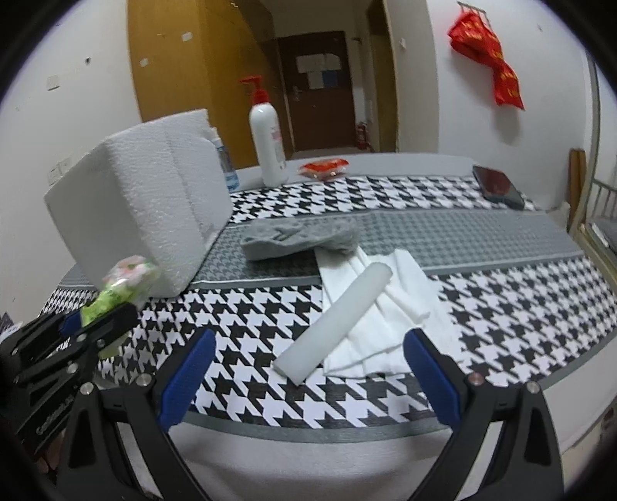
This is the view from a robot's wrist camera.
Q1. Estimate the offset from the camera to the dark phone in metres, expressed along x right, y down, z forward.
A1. (0.316, -0.127, 0.287)

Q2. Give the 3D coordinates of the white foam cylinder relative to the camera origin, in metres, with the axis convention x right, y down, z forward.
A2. (0.018, 0.038, 0.154)

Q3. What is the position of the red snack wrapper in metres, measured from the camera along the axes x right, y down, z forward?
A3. (0.026, -0.161, 0.378)

